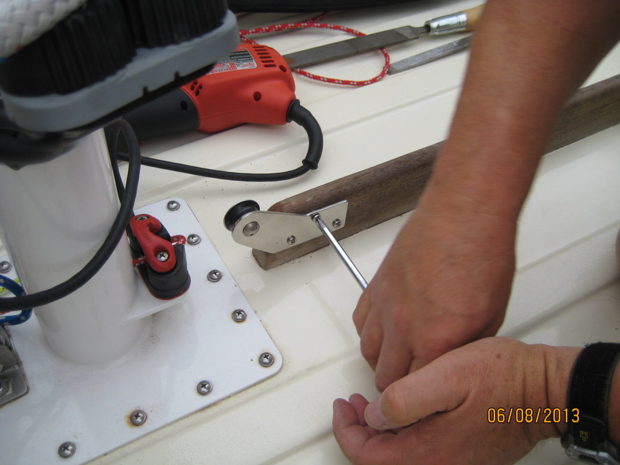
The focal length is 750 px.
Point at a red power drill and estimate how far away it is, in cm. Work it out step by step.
Location: (223, 97)
Edges: (132, 126), (291, 74)
Size in pixels = √((291 − 132)² + (126 − 74)²) = 167 px
Actual size ≈ 18.1 cm
Distance from the camera = focal length × actual size / size in pixels = 750 × 18.1 / 167 = 81.3 cm
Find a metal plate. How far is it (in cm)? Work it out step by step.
Location: (287, 227)
Edges: (232, 237), (345, 216)
Size in pixels = √((345 − 232)² + (237 − 216)²) = 115 px
Actual size ≈ 10.5 cm
Distance from the camera = focal length × actual size / size in pixels = 750 × 10.5 / 115 = 68.5 cm
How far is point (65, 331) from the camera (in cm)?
59.1
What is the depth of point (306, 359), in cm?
65.5
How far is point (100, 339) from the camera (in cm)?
60.5
